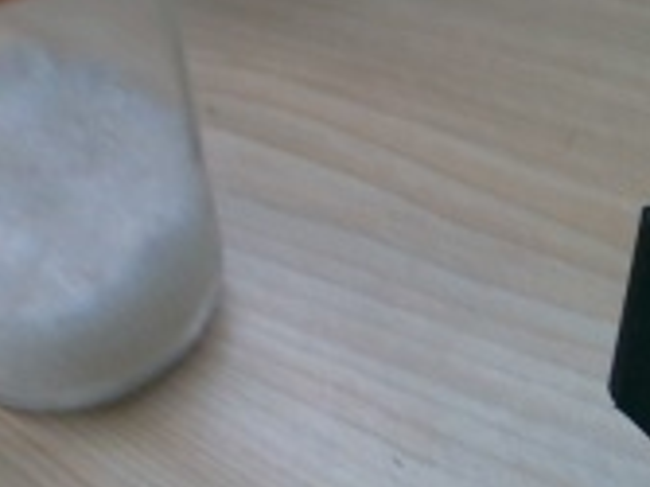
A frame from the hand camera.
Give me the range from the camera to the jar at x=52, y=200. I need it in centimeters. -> 12.2
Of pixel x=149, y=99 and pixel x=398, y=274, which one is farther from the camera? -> pixel x=398, y=274
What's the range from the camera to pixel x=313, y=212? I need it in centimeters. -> 19.5
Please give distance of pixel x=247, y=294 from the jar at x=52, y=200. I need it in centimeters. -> 6.7
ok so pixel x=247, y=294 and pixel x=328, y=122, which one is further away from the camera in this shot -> pixel x=328, y=122
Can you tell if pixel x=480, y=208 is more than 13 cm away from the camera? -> Yes
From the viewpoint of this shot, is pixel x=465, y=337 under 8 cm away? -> No
